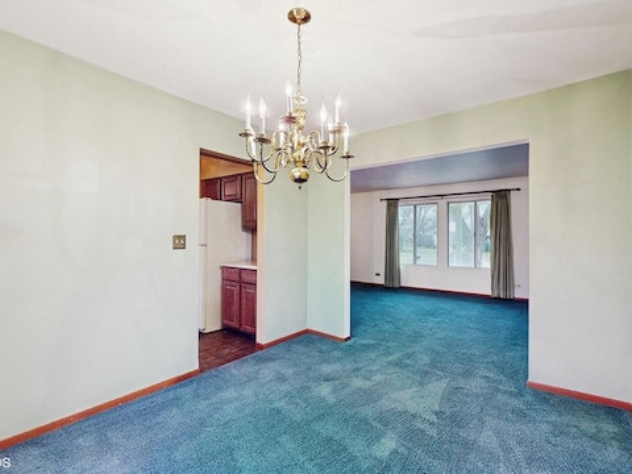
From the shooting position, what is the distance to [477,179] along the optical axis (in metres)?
6.28

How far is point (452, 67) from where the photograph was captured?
2232 mm

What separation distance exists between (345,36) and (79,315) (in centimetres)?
257

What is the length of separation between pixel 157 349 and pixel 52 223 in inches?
49.1

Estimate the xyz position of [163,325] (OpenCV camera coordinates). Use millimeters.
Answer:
(-1300, 763, 2718)

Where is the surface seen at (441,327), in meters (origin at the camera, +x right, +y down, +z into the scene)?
(1.78, 1.27, 4.36)

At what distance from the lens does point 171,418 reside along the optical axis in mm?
2221

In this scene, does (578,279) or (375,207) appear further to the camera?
(375,207)

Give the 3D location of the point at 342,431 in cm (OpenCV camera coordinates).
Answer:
(18, 127, 204)

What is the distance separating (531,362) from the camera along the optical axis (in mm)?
2592

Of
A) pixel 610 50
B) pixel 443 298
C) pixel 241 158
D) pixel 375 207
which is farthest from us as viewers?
pixel 375 207

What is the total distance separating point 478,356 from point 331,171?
8.84 feet

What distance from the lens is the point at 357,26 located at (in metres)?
1.81

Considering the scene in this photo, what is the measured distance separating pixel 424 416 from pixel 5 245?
2.92 metres

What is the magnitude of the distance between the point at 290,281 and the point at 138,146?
2.16 meters

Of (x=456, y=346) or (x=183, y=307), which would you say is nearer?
(x=183, y=307)

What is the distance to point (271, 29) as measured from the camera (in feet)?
6.07

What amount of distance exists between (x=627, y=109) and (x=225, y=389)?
3.76m

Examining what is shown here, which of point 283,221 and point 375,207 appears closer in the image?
point 283,221

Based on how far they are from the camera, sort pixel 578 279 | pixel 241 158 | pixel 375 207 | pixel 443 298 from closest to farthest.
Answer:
pixel 578 279 → pixel 241 158 → pixel 443 298 → pixel 375 207

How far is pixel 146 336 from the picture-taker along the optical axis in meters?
2.60

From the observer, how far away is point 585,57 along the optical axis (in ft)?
6.86

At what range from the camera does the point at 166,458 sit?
5.94 feet
